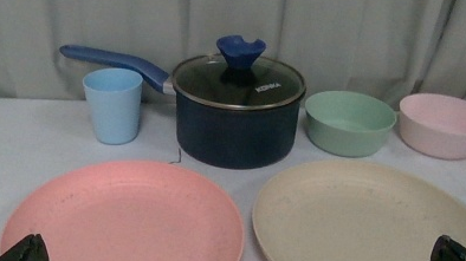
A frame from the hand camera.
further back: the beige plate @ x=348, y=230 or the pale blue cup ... The pale blue cup
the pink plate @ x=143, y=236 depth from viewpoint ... 46.9 cm
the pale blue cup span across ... 6.4 cm
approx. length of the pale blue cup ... 10.0 cm
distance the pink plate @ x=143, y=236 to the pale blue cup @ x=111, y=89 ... 24.1 cm
